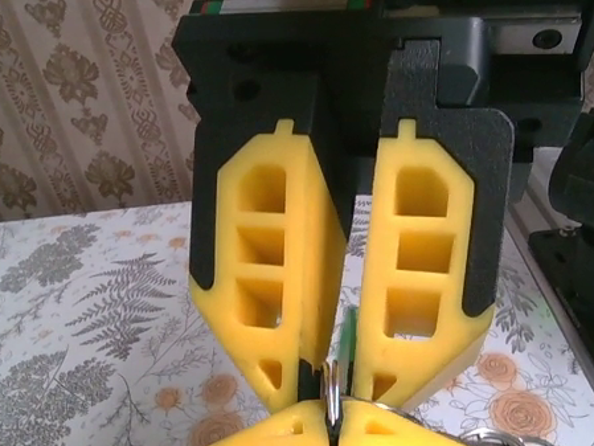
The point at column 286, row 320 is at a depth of 104 millimeters.
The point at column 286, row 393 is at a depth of 103 millimeters.
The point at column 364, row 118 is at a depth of 131 millimeters.
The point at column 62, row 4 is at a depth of 596 millimeters.
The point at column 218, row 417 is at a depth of 361 millimeters.
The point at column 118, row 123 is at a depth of 668 millimeters.
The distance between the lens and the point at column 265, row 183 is 114 millimeters.
